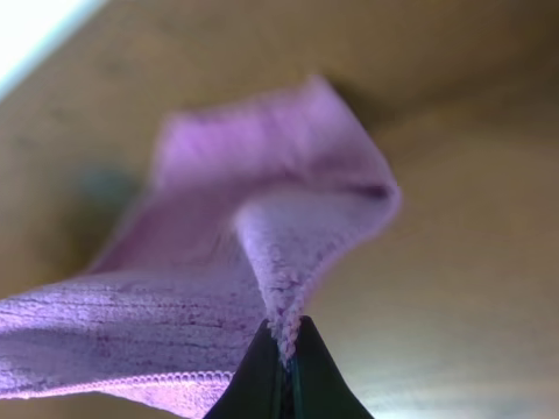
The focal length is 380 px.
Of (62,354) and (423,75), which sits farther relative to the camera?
(423,75)

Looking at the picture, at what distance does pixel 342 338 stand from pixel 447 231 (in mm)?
109

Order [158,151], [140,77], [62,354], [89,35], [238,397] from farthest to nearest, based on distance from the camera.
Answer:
[89,35], [140,77], [158,151], [62,354], [238,397]

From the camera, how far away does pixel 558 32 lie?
0.235m

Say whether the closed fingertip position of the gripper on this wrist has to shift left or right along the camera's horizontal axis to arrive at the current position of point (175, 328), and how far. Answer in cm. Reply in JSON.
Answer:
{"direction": "left", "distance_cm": 5.7}

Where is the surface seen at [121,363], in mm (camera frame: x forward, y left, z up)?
(203, 85, -83)

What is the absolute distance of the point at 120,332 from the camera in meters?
0.207

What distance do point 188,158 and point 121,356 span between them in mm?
210

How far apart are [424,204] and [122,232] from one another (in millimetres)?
304

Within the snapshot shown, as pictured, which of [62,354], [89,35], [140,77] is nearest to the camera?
[62,354]

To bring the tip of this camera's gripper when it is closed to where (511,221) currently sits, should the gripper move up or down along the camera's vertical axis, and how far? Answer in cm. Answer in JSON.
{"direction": "up", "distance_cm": 2.7}

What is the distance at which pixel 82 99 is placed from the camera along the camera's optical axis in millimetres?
461

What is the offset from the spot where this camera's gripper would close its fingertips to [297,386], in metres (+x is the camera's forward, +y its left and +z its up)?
(-0.032, -0.003, 0.005)

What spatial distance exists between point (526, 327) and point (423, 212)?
0.094 metres

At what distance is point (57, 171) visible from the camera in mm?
470

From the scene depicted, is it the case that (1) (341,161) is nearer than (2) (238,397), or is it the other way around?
(2) (238,397)

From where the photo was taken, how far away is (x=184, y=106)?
0.380 metres

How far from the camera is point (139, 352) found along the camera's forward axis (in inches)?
8.04

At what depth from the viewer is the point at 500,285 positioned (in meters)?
0.238

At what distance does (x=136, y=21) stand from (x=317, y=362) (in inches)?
18.22

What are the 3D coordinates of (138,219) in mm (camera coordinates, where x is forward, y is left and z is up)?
(395, 148, -10)

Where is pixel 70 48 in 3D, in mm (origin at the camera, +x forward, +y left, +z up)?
(483, 269, 208)

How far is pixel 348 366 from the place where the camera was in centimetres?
27.9

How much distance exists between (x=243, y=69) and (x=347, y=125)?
0.120 metres

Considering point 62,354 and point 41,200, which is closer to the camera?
point 62,354

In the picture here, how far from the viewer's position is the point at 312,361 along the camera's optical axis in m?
0.071

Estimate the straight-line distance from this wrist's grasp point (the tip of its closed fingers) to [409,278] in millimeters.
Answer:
193
